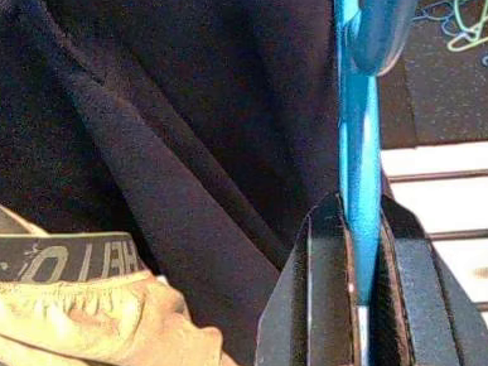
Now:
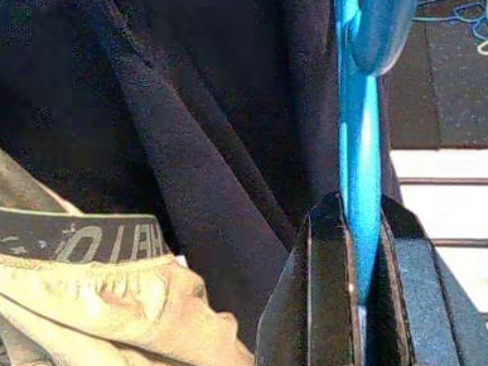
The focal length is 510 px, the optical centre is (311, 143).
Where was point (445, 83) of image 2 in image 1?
[419, 82]
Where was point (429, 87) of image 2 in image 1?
[403, 87]
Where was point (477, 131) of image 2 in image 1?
[452, 126]
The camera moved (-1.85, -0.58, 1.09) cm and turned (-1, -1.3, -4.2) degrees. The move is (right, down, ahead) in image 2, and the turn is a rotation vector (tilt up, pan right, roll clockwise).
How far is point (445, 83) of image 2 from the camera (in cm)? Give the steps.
Same point in image 1: (419, 82)
Lens distortion: small
Corrected for the turn = (419, 82) rotated by (1, 1.3, 4.2) degrees = (436, 81)
Disparity in x = 436 - 445 = -9 px, too small to triangulate
Estimated depth: about 111.9 cm
